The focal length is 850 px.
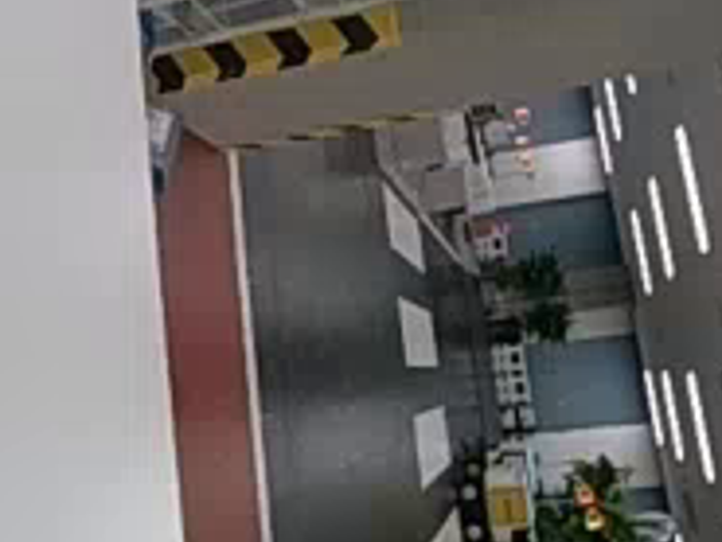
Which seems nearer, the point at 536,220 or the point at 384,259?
the point at 384,259

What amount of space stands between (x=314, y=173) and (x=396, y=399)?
79.71 inches

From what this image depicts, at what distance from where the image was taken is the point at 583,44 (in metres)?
2.56

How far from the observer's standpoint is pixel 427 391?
24.651 ft

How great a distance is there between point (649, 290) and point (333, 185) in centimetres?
532.8

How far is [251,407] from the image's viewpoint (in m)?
3.14

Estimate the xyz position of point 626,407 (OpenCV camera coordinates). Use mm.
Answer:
(2912, 1494, 9908)

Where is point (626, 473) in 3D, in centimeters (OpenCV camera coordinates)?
(288.6, 221.3, 988.0)

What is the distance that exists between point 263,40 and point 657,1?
1.08 m

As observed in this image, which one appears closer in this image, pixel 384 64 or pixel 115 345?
pixel 115 345

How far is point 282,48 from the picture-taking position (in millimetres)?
2323

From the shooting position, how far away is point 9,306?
38.4 cm

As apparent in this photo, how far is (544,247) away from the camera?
10211 mm

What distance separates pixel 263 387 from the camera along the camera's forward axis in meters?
3.31

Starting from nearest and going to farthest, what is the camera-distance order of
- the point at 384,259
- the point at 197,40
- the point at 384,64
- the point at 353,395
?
the point at 197,40
the point at 384,64
the point at 353,395
the point at 384,259

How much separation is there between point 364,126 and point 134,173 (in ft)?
8.43

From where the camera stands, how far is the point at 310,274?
13.906ft

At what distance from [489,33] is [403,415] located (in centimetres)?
414.9

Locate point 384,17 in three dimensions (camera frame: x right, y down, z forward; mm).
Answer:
(60, -683, 2250)

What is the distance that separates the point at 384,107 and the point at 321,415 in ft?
5.70

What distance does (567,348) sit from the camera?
10.08 meters

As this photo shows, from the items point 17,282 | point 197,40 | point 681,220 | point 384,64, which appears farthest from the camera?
point 681,220

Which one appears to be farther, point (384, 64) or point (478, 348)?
point (478, 348)
